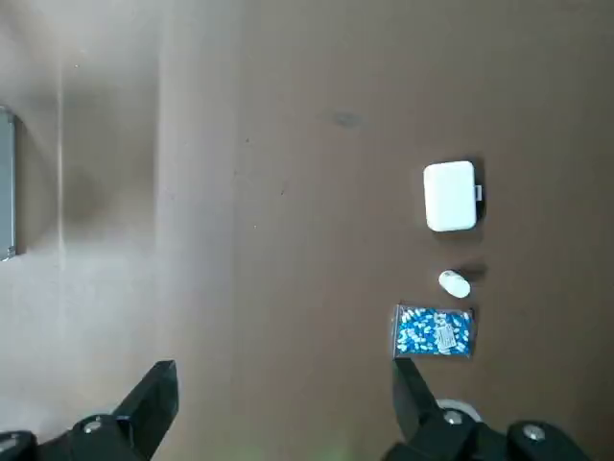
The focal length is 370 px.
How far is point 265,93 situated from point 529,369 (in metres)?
0.664

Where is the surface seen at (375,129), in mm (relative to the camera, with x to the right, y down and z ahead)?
(110, -168, 606)

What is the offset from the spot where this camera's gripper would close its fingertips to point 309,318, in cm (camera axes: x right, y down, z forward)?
(1.1, 9.6, 49.4)

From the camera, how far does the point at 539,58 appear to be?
0.591 meters

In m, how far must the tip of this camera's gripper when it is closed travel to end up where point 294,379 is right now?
0.551

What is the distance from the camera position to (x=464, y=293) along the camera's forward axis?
0.585m

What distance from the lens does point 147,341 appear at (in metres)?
0.656

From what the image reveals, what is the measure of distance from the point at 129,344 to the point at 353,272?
41.6 centimetres

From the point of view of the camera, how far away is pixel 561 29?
58.6 cm

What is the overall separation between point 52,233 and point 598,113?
3.059 ft

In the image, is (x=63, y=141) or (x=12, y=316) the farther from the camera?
(x=12, y=316)

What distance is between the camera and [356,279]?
2.100 ft

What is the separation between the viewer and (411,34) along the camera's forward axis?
0.587 meters

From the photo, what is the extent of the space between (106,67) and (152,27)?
99 millimetres

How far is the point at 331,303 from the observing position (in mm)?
646

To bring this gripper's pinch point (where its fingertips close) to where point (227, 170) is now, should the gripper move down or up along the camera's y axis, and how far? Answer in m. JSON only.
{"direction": "up", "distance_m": 0.157}

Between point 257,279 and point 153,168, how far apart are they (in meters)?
0.255

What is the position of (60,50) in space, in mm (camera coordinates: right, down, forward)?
(-396, -291, 590)

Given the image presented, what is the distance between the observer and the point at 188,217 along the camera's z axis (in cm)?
62.6

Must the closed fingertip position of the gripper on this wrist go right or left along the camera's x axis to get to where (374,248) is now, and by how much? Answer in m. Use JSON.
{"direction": "right", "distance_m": 0.121}

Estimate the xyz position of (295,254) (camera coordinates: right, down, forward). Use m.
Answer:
(-0.023, 0.037, 0.634)

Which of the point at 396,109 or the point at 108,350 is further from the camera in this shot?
the point at 108,350

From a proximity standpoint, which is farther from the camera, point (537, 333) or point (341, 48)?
point (537, 333)

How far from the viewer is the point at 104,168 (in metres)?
0.615

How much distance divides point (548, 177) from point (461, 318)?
0.910 feet
